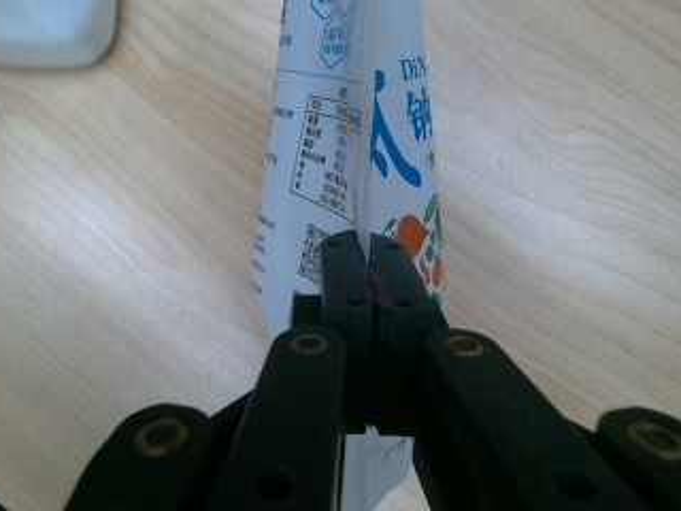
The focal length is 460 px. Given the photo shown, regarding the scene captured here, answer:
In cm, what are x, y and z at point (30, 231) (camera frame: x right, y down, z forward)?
(-13.8, -1.1, 19.9)

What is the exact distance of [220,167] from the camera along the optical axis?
202mm

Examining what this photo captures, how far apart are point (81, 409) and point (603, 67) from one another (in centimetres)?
27.7

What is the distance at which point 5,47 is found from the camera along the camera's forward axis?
17.2 centimetres

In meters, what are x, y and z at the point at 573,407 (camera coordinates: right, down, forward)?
(0.103, 0.068, 0.210)

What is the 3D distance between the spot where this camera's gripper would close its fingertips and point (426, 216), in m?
0.046

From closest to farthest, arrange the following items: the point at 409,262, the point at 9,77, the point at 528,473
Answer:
the point at 528,473 → the point at 409,262 → the point at 9,77

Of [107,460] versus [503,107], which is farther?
[503,107]

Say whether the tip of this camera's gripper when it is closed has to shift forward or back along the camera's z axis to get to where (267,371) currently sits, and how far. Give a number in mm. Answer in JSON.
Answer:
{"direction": "back", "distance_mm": 47}

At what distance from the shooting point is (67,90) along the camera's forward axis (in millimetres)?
198

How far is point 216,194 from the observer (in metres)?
0.202

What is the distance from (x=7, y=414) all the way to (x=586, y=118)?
29.0 cm

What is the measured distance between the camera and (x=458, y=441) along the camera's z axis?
6.2 centimetres

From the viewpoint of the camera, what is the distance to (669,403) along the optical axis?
21.1 cm

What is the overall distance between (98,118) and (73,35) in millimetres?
35

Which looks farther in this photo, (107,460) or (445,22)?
(445,22)

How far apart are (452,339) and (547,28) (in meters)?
0.187

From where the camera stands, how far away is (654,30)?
20.7 cm

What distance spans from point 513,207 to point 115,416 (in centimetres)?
20.0

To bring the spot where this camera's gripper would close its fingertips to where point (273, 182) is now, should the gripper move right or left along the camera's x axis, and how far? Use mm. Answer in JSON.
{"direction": "left", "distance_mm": 26}

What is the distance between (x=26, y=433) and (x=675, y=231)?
0.303 meters

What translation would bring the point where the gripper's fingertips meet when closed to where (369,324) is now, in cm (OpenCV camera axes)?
(0.1, 0.5, -3.3)

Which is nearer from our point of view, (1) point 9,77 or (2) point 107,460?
(2) point 107,460

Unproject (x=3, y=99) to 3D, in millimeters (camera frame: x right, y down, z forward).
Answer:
(-150, -70, 197)

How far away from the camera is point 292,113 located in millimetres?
141

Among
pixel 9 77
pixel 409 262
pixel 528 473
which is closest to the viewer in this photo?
pixel 528 473

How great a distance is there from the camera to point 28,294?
199 millimetres
